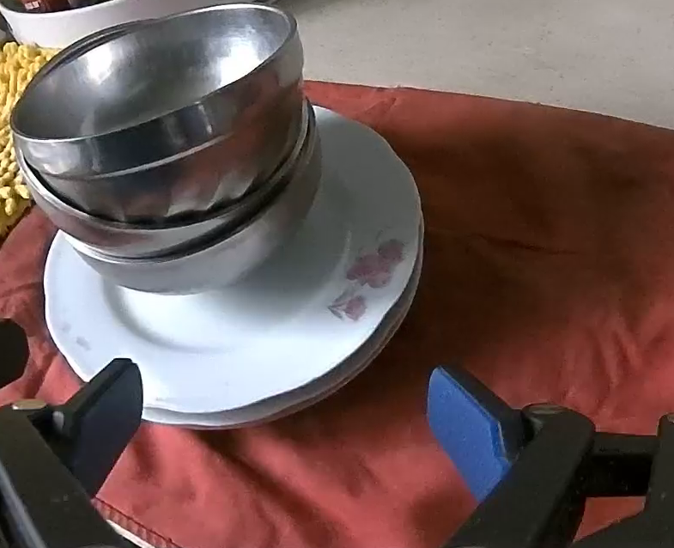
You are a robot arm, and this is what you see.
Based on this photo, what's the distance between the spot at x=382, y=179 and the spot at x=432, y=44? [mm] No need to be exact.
157 millimeters
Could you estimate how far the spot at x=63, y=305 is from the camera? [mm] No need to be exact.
271 millimeters
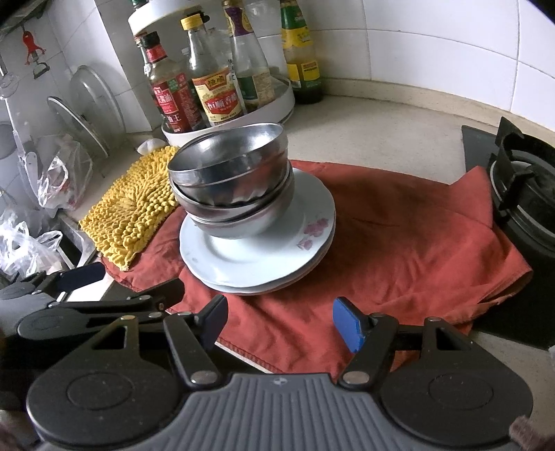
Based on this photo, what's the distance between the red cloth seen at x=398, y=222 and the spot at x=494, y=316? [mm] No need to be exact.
149 millimeters
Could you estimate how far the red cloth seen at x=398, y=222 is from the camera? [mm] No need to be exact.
267 millimeters
